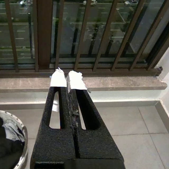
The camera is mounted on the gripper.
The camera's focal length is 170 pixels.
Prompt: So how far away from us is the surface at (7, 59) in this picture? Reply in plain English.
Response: 102.8 cm, roughly.

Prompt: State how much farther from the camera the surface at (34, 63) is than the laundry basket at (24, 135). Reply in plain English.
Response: I'd say 31.4 cm.

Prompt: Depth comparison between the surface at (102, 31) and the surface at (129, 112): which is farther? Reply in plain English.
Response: It's the surface at (129, 112).

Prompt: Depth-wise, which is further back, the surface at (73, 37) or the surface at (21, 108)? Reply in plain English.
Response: It would be the surface at (21, 108).

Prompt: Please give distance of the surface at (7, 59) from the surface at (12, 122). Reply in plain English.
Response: roughly 43.2 cm

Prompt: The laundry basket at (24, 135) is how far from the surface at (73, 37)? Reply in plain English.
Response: ~60.3 cm

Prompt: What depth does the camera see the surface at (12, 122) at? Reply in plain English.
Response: It's roughly 82.9 cm from the lens.

